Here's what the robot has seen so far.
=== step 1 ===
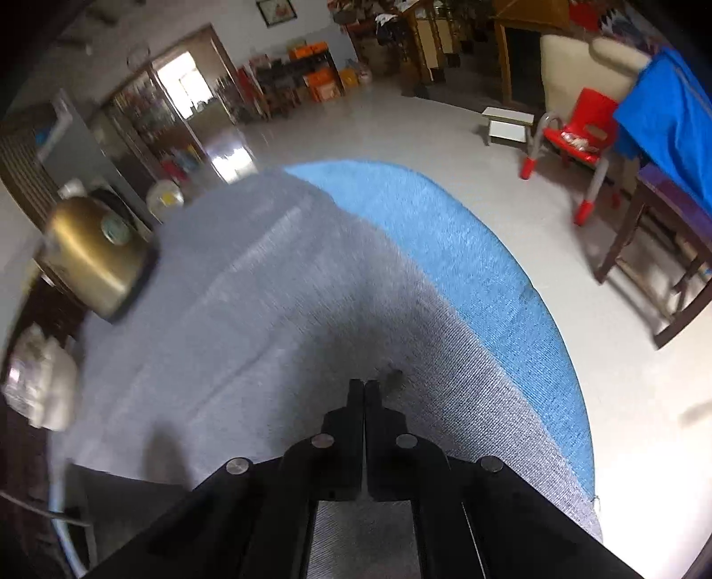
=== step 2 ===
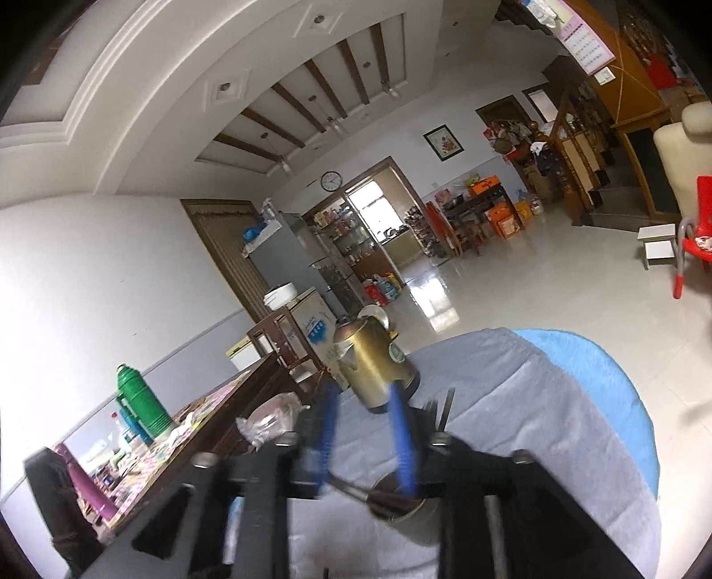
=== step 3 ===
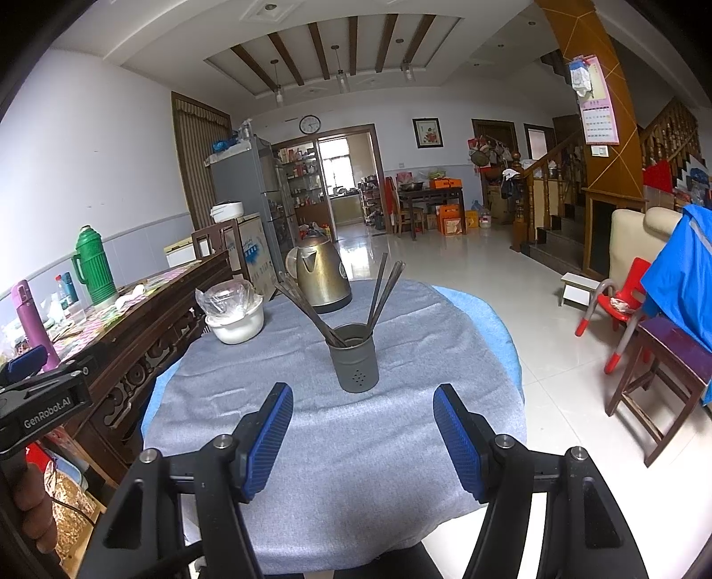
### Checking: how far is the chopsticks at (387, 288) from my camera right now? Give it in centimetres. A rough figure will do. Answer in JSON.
{"value_cm": 40}

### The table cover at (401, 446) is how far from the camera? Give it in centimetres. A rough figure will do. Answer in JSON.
{"value_cm": 35}

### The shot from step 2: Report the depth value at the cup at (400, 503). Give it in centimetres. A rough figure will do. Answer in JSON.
{"value_cm": 25}

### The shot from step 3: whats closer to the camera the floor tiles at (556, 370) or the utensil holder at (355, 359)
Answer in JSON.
{"value": "utensil holder"}

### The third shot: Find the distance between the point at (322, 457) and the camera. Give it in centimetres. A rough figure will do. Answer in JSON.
{"value_cm": 35}

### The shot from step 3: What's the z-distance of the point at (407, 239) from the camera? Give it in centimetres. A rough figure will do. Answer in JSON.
{"value_cm": 394}

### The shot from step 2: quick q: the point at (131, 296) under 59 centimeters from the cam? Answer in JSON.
{"value": false}

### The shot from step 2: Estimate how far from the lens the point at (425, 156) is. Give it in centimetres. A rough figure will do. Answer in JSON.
{"value_cm": 383}

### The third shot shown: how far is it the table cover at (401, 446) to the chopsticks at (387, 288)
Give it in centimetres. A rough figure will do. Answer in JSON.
{"value_cm": 23}

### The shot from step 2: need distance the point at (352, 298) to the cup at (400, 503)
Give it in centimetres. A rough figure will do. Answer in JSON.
{"value_cm": 324}

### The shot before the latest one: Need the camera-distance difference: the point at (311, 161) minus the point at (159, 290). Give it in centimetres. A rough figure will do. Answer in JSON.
{"value_cm": 230}

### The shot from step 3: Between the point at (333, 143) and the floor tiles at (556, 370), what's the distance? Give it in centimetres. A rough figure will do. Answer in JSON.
{"value_cm": 469}

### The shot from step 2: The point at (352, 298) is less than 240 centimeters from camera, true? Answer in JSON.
{"value": false}

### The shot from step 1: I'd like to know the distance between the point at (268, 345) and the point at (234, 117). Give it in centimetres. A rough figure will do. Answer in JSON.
{"value_cm": 481}

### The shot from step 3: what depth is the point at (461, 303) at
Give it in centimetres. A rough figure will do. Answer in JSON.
{"value_cm": 67}

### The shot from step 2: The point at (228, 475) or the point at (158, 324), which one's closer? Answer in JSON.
{"value": "point at (228, 475)"}

